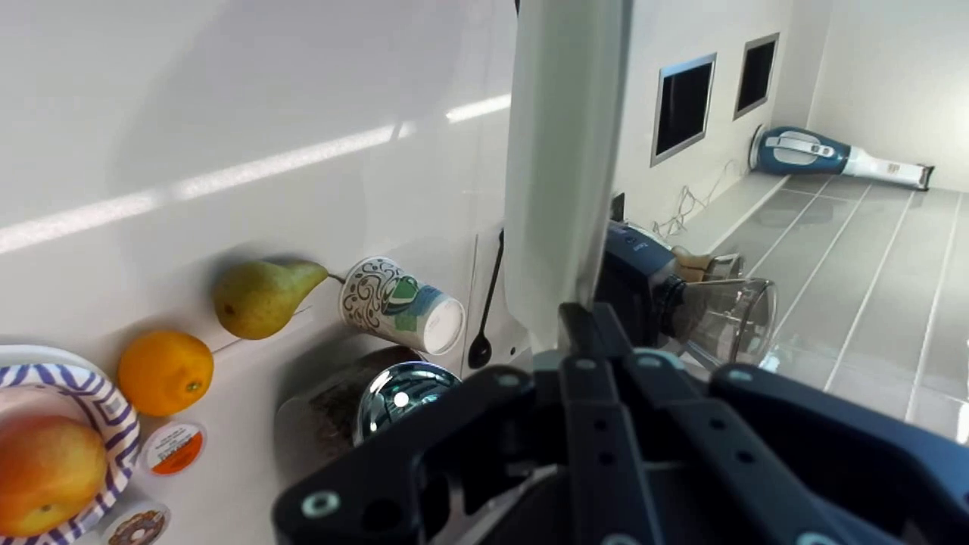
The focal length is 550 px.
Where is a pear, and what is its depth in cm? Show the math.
Position in the image: (260, 290)
Edges: (237, 265), (293, 313)
Size in the image = √((293 - 237)² + (313 - 265)²) = 74 px
True size ≈ 6.3 cm
Distance from the camera = focal length × true size / size in the image = 550 × 6.3 / 74 = 46.8 cm
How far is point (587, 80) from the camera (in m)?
0.150
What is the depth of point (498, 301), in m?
0.817
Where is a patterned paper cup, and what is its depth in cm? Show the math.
Position in the image: (391, 305)
Edges: (345, 281), (461, 332)
Size in the image = √((461 - 345)² + (332 - 281)²) = 127 px
True size ≈ 13.5 cm
Distance from the camera = focal length × true size / size in the image = 550 × 13.5 / 127 = 58.5 cm
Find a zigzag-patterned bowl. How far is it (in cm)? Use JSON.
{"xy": [55, 387], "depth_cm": 38.1}
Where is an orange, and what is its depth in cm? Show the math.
Position in the image: (166, 365)
Edges: (165, 331), (165, 415)
Size in the image = 415 - 331 = 84 px
True size ≈ 6.5 cm
Distance from the camera = focal length × true size / size in the image = 550 × 6.5 / 84 = 42.6 cm
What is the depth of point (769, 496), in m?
0.078
